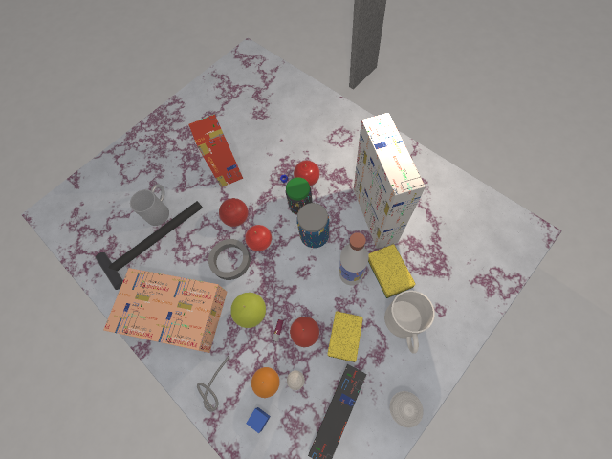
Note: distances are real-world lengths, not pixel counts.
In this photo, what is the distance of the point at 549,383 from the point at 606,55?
1.91 m

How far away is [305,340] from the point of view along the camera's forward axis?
75.0cm

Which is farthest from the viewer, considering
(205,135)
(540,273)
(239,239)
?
(540,273)

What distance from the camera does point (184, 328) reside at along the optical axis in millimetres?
757

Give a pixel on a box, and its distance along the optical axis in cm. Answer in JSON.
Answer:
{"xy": [167, 310], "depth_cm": 77.6}

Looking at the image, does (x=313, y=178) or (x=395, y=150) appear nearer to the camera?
(x=395, y=150)

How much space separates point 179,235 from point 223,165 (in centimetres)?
22.6

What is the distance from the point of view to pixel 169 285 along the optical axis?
2.622 ft

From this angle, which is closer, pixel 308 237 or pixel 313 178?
pixel 308 237

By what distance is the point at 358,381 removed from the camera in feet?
2.40

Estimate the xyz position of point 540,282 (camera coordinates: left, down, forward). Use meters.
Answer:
(-1.033, 0.233, 1.505)

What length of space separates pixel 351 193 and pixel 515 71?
67.57 inches

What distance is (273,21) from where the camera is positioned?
2302mm

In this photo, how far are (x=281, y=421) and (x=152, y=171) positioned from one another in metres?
0.77

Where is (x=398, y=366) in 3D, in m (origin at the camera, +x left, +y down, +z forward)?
(-0.207, 0.308, 0.768)

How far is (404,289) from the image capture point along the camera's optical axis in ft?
2.65

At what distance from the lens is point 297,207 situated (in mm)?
882

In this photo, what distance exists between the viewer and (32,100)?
2161mm

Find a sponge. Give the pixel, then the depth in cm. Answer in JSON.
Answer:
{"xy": [345, 337], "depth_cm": 77.0}
